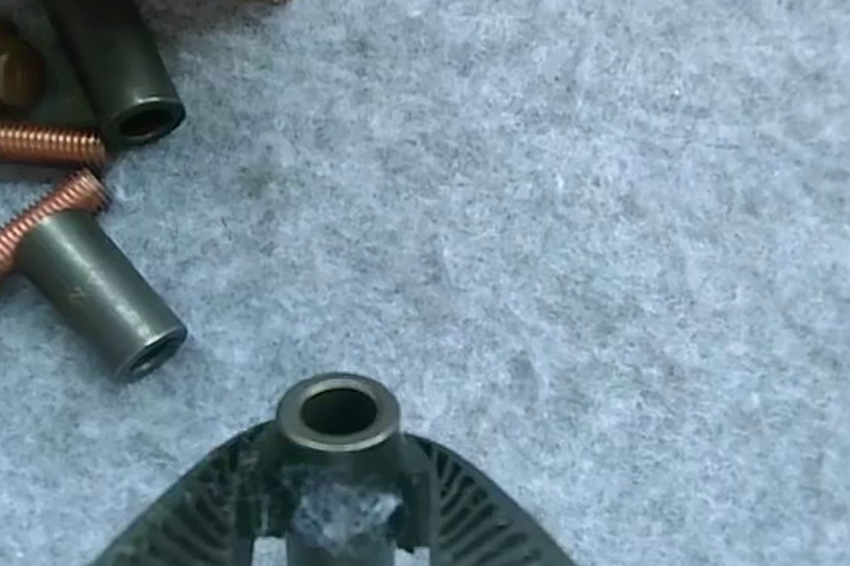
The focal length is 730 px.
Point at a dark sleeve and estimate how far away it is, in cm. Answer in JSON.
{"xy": [337, 413], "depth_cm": 11.4}
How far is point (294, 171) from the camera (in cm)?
16.3
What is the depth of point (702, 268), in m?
0.158
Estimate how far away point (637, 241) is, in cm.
15.9
